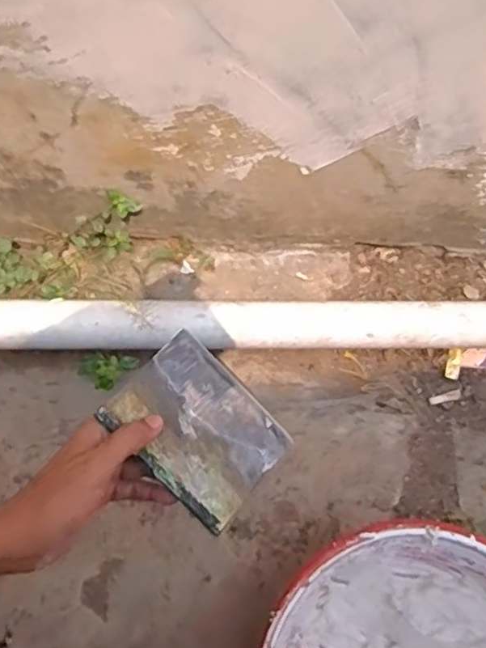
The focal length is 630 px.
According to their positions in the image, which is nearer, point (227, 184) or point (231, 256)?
point (227, 184)

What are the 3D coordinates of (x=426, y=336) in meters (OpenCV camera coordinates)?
(0.179, 0.011, 0.613)

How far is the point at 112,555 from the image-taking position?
2.002 feet

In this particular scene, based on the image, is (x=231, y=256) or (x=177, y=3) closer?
(x=177, y=3)

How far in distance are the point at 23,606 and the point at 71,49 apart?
48.2 centimetres

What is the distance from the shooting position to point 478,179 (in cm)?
58.5

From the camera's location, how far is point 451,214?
644 millimetres

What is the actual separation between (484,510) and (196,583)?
279 millimetres

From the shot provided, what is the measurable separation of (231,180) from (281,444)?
259 millimetres

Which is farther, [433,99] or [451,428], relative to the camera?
[451,428]

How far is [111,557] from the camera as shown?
0.609 metres

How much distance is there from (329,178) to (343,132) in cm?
6.7

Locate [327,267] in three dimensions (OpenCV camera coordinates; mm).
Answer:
(96, -65, 714)

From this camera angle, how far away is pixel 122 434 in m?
0.427

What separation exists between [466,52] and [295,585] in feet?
1.387

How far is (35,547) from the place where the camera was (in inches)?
15.62

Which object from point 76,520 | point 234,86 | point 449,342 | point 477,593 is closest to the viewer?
point 76,520

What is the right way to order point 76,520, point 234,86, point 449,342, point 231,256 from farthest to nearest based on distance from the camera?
point 231,256 > point 449,342 > point 234,86 > point 76,520

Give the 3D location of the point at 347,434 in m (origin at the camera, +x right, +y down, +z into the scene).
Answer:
(0.105, 0.110, 0.642)

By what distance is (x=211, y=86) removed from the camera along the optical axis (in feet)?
1.608

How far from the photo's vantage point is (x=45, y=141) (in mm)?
562

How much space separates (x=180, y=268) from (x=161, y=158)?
0.557ft

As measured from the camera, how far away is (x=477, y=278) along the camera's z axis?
70.6cm
